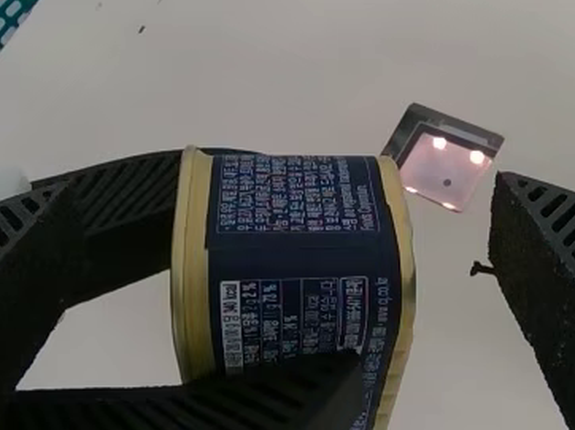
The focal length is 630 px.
1. How far is the small square plate at pixel (447, 162) from where the picture was taken? Round it.
36 centimetres
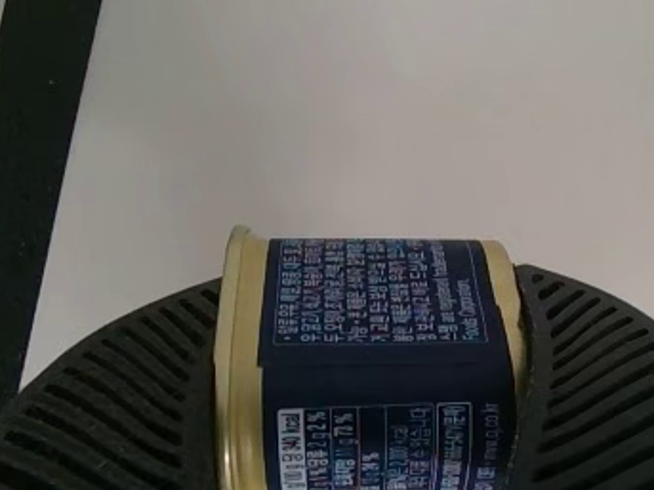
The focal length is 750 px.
2. How far is the can at pixel (384, 445) from where the picture was taken? Round it.
10 centimetres
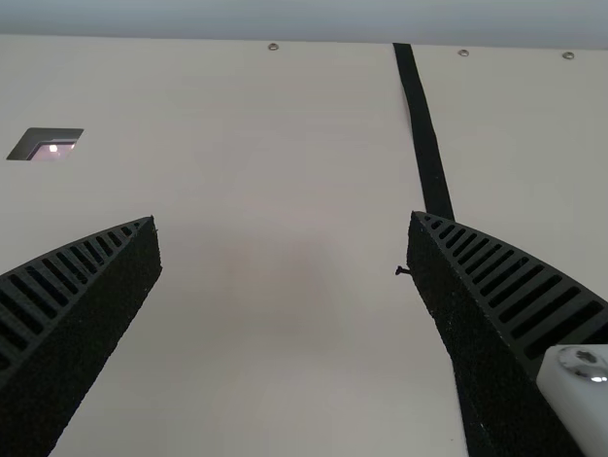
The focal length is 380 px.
3. How far is the spot at pixel (532, 148) from where the picture was taken? Round it.
40 centimetres
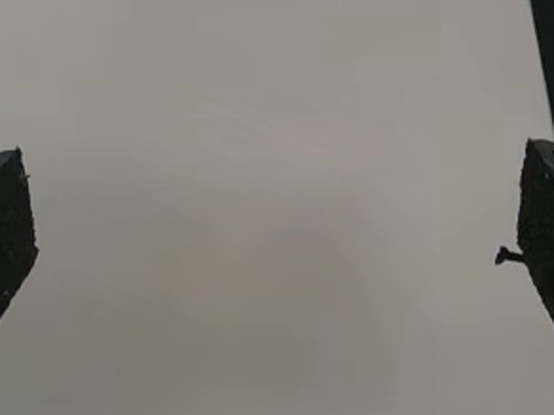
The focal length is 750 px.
4. How far is the spot at pixel (265, 332) from where the picture was taken? Round it.
30 centimetres
